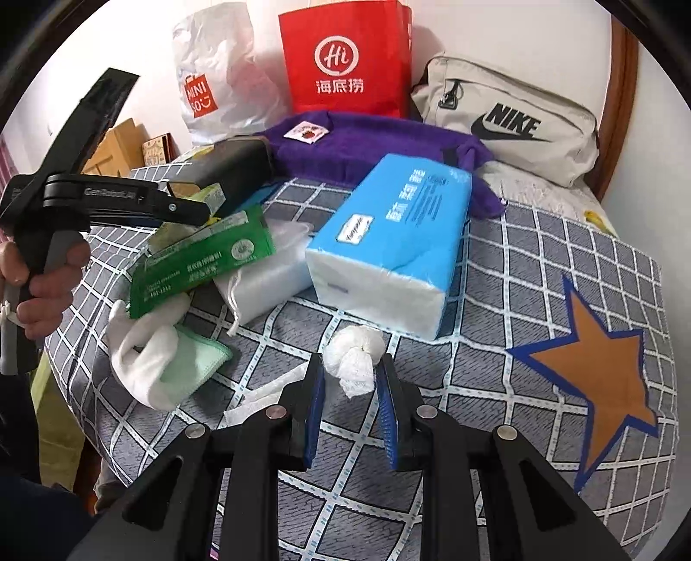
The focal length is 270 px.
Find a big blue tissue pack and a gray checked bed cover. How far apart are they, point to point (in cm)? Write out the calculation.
Big blue tissue pack: at (389, 242), depth ≈ 15.1 cm
Gray checked bed cover: at (518, 302), depth ≈ 18.7 cm
Offset in the image plane ≈ 12.1 cm
Depth offset = 18.7 − 15.1 = 3.6 cm
Total distance = √(offset in the image plane² + depth offset²) = √(12.1² + 3.6²) = 12.6 cm
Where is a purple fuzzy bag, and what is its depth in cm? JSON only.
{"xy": [367, 147], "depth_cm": 37.2}
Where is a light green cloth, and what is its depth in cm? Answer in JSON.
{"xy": [194, 358], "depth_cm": 15.4}
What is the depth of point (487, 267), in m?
0.211
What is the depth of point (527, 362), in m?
0.151
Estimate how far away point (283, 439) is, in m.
0.070
